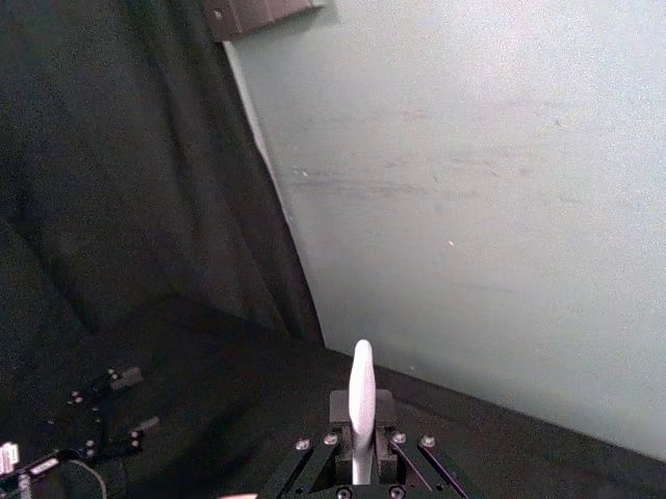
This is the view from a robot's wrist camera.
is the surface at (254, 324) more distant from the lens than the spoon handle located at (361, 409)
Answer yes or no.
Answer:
yes
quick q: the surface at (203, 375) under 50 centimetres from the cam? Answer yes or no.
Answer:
no
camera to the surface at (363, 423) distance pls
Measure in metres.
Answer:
Looks like 0.141 metres.
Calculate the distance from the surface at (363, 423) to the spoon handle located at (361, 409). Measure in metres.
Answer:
Looks like 0.005 metres.
